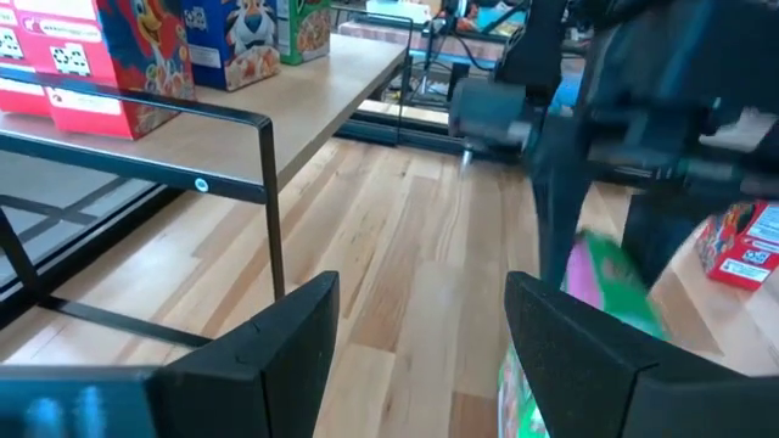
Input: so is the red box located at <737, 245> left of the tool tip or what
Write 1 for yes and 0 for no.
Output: 0
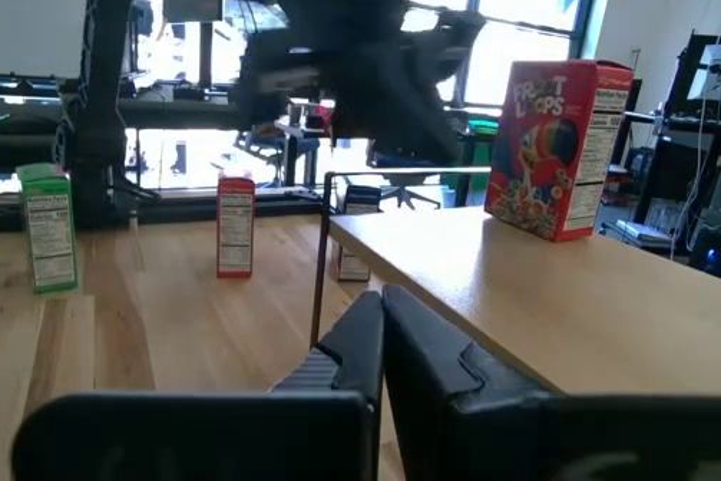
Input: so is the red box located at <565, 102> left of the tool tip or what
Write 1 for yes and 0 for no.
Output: 0
